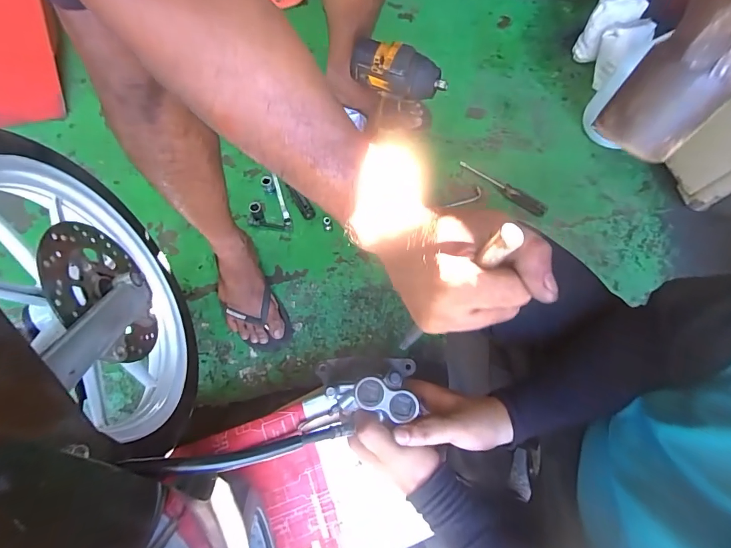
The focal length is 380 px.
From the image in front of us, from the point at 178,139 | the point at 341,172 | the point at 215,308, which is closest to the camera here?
the point at 341,172

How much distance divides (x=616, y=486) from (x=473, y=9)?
1218mm

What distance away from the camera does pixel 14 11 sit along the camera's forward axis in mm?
970

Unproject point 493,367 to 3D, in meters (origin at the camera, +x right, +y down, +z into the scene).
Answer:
(0.186, 0.136, 0.557)

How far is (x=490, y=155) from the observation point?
933 mm

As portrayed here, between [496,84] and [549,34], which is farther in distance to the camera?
[549,34]

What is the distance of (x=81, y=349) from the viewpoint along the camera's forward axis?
0.37 m

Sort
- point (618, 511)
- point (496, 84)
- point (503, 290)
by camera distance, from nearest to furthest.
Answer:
point (503, 290), point (618, 511), point (496, 84)

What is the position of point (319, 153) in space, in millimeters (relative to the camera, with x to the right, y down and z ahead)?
(-31, -81, 255)

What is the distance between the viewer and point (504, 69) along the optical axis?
1.06 metres

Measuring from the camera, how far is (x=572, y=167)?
0.95 metres

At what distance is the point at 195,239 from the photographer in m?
0.85

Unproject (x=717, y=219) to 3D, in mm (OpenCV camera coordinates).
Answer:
(818, -128, 886)

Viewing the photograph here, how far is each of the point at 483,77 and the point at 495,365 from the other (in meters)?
0.83

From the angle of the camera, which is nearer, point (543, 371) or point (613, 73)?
point (543, 371)

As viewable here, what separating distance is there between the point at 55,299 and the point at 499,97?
104.8 centimetres

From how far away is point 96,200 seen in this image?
59.0cm

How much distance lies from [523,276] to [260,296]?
0.61 meters

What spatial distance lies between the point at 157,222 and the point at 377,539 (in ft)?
2.51

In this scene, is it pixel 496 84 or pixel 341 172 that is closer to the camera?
pixel 341 172

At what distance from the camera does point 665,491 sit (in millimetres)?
352

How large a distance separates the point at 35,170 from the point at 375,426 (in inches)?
20.77

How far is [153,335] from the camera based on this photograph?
568mm
